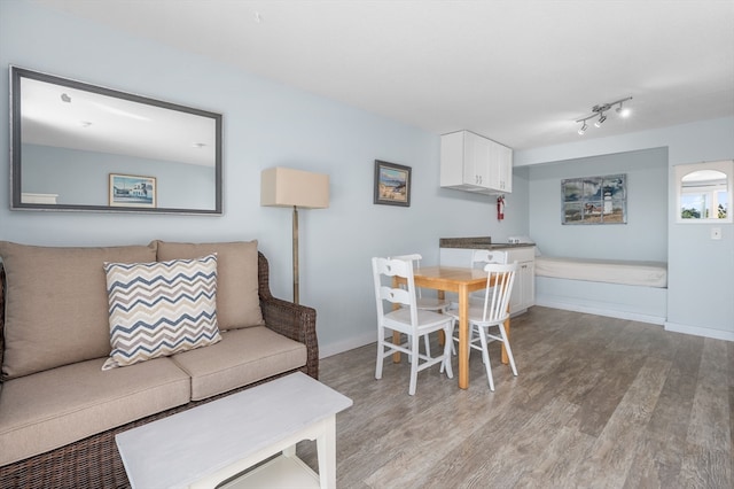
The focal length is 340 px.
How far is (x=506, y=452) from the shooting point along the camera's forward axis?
1753 millimetres

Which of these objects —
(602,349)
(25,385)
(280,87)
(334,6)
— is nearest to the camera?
(25,385)

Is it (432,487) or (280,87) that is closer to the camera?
(432,487)

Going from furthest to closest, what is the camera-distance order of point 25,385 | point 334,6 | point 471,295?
point 471,295 → point 334,6 → point 25,385

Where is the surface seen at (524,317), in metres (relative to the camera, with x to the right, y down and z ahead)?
(2.06, 0.95, 4.50)

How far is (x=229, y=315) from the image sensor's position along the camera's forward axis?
6.81 ft

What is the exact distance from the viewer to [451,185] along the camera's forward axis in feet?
13.7

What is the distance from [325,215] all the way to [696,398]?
2.97 m

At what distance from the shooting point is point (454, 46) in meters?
2.21

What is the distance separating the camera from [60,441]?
121cm

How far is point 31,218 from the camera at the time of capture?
70.7 inches

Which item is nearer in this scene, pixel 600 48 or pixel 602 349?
pixel 600 48

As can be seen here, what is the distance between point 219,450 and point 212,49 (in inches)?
92.3

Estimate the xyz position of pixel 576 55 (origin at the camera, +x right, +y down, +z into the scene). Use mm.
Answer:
(1401, -1263, 2307)

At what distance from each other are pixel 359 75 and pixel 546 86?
5.00ft

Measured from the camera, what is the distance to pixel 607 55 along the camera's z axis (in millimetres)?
2303

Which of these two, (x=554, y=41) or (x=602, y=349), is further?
(x=602, y=349)

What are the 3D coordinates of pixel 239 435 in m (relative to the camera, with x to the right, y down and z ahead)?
(-0.41, 0.61, 1.10)

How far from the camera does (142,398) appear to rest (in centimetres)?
139

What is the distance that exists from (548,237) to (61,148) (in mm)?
6464

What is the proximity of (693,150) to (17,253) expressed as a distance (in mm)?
5633

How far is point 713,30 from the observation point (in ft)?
6.55

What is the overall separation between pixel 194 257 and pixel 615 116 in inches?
159
